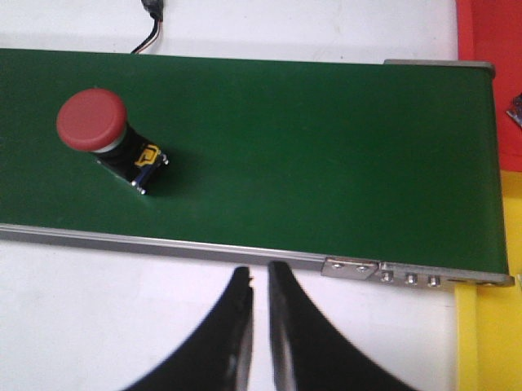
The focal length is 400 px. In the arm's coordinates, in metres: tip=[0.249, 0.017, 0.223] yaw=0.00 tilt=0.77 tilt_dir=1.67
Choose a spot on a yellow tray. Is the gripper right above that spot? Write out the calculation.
Yellow tray: pixel (489, 339)
Where the gripper would land: (291, 328)
Error right in the image ≈ 0.140 m
Error up in the image ≈ -0.006 m
Image right, in the arm's axes = (cos(yaw), sin(yaw)) = (cos(0.00), sin(0.00)) = (1.000, 0.000)
Image up, in the arm's axes = (-sin(yaw), cos(yaw)) = (0.000, 1.000)
Move = error right · image right + error up · image up = 0.140 · (1.000, 0.000) + (-0.006) · (0.000, 1.000) = (0.140, -0.006) m
New position = tip + move = (0.249, 0.017) + (0.140, -0.006) = (0.389, 0.011) m
Length of the move = √(0.140² + (-0.006)²) = 0.140 m
Lined up (within 0.02 m)? 0.140 ≥ 0.02, so no
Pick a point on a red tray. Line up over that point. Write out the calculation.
Red tray: pixel (493, 33)
Where the gripper would land: (291, 328)
Error right in the image ≈ 0.200 m
Error up in the image ≈ 0.261 m
Image right, in the arm's axes = (cos(yaw), sin(yaw)) = (cos(0.00), sin(0.00)) = (1.000, 0.000)
Image up, in the arm's axes = (-sin(yaw), cos(yaw)) = (0.000, 1.000)
Move = error right · image right + error up · image up = 0.200 · (1.000, 0.000) + 0.261 · (0.000, 1.000) = (0.200, 0.261) m
New position = tip + move = (0.249, 0.017) + (0.200, 0.261) = (0.449, 0.278) m
Length of the move = √(0.200² + 0.261²) = 0.329 m
Already lined up (within 0.02 m)? 0.329 ≥ 0.02, so no
